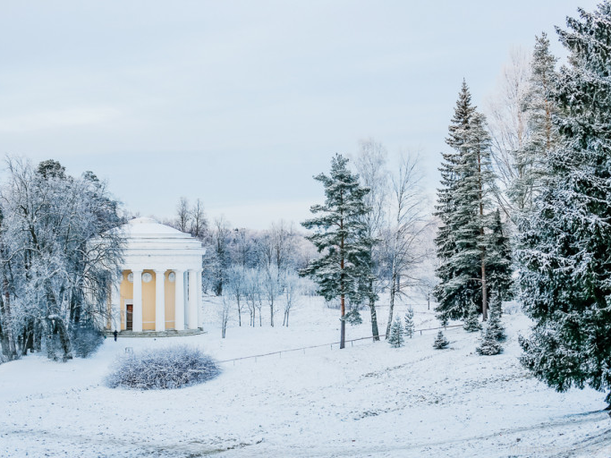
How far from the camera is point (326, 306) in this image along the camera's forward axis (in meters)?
66.4

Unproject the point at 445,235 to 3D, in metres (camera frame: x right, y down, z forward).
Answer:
(8.49, 0.41, 34.65)

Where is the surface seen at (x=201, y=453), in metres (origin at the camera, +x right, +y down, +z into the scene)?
(-2.69, 5.81, 14.91)

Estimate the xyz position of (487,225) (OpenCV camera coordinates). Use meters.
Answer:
(9.64, -0.17, 30.01)

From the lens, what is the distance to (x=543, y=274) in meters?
11.9

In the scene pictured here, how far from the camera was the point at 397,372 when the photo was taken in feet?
83.8

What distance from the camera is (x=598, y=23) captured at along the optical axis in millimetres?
11013

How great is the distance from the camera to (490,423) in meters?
15.6

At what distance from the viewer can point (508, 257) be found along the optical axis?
31.5 meters

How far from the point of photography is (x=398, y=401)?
20.6m

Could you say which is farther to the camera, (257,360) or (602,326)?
(257,360)

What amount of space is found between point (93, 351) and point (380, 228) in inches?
690

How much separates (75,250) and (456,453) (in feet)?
81.4

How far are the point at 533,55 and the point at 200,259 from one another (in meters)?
27.4

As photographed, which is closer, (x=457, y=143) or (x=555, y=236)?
(x=555, y=236)

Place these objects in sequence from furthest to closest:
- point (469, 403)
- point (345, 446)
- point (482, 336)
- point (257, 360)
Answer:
point (257, 360) → point (482, 336) → point (469, 403) → point (345, 446)

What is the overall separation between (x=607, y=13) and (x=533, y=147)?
11.6 meters

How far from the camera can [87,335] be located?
105 feet

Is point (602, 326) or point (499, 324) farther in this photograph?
point (499, 324)

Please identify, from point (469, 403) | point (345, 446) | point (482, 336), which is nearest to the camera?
point (345, 446)

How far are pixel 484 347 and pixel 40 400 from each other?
18551 mm

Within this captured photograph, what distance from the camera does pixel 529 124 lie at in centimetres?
2602

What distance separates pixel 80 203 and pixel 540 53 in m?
24.0
